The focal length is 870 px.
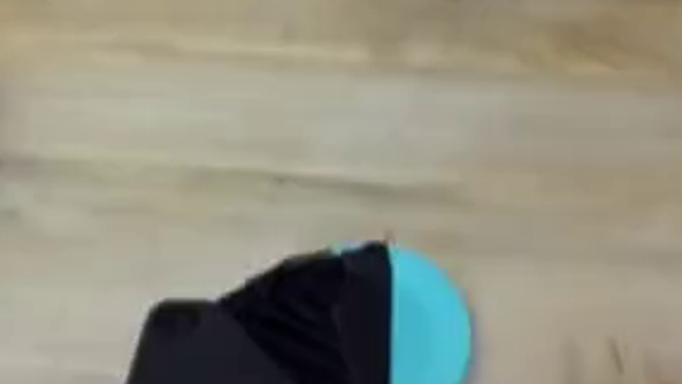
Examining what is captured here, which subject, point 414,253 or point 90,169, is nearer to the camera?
point 414,253

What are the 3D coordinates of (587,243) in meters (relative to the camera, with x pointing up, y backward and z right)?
(-0.030, -0.506, 0.145)

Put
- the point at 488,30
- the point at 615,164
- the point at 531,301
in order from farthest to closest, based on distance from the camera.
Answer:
the point at 488,30 → the point at 615,164 → the point at 531,301

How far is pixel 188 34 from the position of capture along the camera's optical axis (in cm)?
60.5

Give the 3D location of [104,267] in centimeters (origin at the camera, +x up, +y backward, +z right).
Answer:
(-4.5, -52.5, -13.9)

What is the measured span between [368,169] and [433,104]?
0.063 m

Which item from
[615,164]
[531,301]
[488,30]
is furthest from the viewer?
[488,30]

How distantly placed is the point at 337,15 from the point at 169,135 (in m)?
0.142

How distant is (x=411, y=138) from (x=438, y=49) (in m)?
0.072

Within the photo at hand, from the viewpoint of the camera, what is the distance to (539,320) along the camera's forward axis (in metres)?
0.487

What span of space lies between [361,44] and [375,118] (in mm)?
61

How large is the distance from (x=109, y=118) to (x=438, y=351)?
26.2cm

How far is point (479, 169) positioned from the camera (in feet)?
1.758

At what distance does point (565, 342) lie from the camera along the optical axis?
48.0cm

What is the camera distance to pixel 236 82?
1.907 feet

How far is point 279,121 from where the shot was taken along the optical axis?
1.851 feet

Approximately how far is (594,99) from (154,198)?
0.284 m

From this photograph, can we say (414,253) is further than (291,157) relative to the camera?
No

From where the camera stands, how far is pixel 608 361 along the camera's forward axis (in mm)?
473

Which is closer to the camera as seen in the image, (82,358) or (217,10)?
(82,358)

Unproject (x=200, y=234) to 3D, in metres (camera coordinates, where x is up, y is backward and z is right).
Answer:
(-0.025, -0.531, -0.084)

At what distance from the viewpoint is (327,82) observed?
0.576m

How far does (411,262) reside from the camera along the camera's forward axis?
501mm
